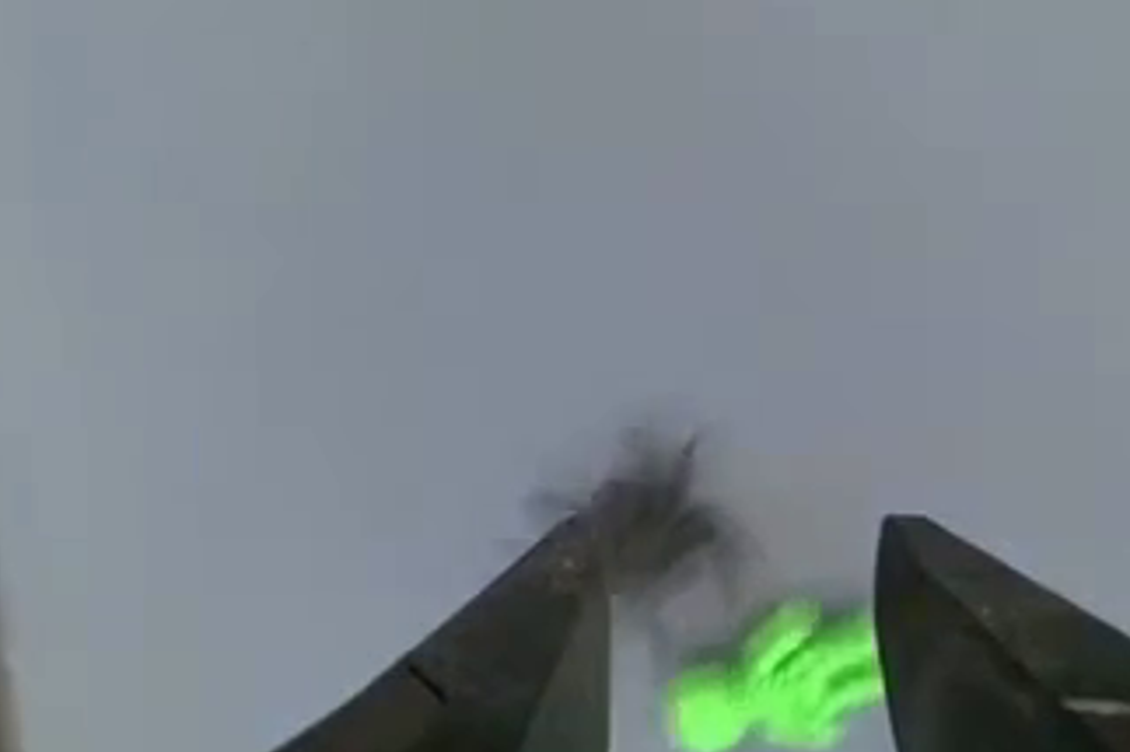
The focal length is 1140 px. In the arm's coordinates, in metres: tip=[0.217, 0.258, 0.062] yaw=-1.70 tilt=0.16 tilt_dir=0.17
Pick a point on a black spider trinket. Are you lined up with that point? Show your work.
Black spider trinket: pixel (645, 498)
Spot straight below the gripper: (734, 417)
Error right in the image ≈ -0.013 m
Error up in the image ≈ -0.012 m
Image right, in the arm's axes = (cos(yaw), sin(yaw)) = (cos(-1.70), sin(-1.70)) = (-0.129, -0.992)
Image up, in the arm's axes = (-sin(yaw), cos(yaw)) = (0.992, -0.129)
Move = error right × image right + error up × image up = -0.013 × (-0.129, -0.992) + (-0.012) × (0.992, -0.129) = (-0.010, 0.014) m
New position = tip + move = (0.217, 0.258) + (-0.010, 0.014) = (0.207, 0.272) m
Distance to move = √((-0.010)² + 0.014²) = 0.017 m
Lined up (within 0.02 m)? 0.017 < 0.02, so yes
